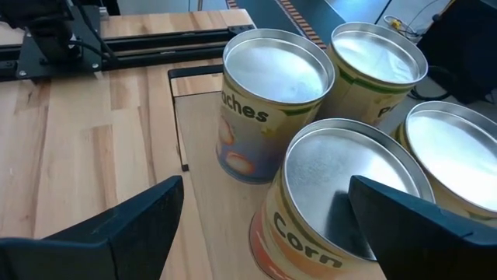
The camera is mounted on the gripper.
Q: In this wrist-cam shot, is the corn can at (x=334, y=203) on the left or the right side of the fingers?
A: Right
